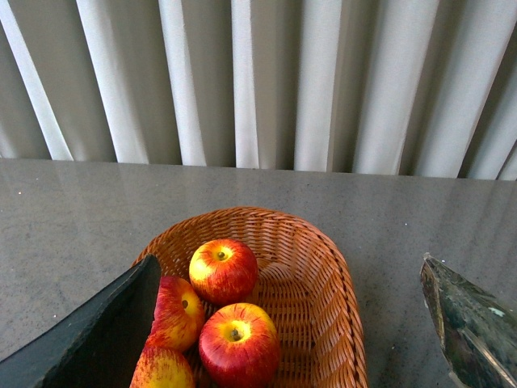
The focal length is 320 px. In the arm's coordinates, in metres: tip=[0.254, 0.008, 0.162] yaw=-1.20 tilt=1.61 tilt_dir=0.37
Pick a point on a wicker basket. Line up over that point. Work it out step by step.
Wicker basket: pixel (304, 288)
Where the gripper would land: below the image
Gap right in the image ≈ 0.052 m
Gap up in the image ≈ 0.211 m
Image right, in the arm's axes = (cos(yaw), sin(yaw)) = (cos(-1.20), sin(-1.20)) = (0.362, -0.932)
Image up, in the arm's axes = (-sin(yaw), cos(yaw)) = (0.932, 0.362)
Move = gap right × image right + gap up × image up = 0.052 × (0.362, -0.932) + 0.211 × (0.932, 0.362) = (0.215, 0.028) m
Target = tip + move = (0.254, 0.008) + (0.215, 0.028) = (0.469, 0.036) m
Length of the move = √(0.215² + 0.028²) = 0.217 m
Lined up before the move (within 0.02 m)? 0.217 ≥ 0.02, so no
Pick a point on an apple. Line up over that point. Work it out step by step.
Apple: pixel (239, 343)
Where the gripper would land: below the image
Gap right in the image ≈ -0.019 m
Gap up in the image ≈ 0.094 m
Image right, in the arm's axes = (cos(yaw), sin(yaw)) = (cos(-1.20), sin(-1.20)) = (0.362, -0.932)
Image up, in the arm's axes = (-sin(yaw), cos(yaw)) = (0.932, 0.362)
Move = gap right × image right + gap up × image up = -0.019 × (0.362, -0.932) + 0.094 × (0.932, 0.362) = (0.081, 0.052) m
Target = tip + move = (0.254, 0.008) + (0.081, 0.052) = (0.335, 0.060) m
Length of the move = √(0.081² + 0.052²) = 0.096 m
Lined up before the move (within 0.02 m)? 0.096 ≥ 0.02, so no
